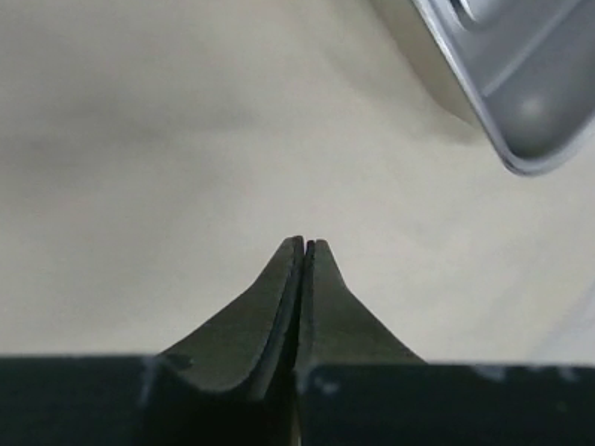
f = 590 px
Comparing how far point (442, 328) and point (409, 184) are from the camera, the nearer is point (409, 184).
distance from point (409, 184) to point (85, 336) is roughly 13 cm
Looking through the camera, point (85, 336) is about 20 cm away.
Along the camera's viewing axis, point (179, 225) is 20 cm out.
Between point (45, 390) and point (321, 42), the one that comes first in depth is point (45, 390).
The estimated depth of point (27, 316) from the camera is 19 cm.
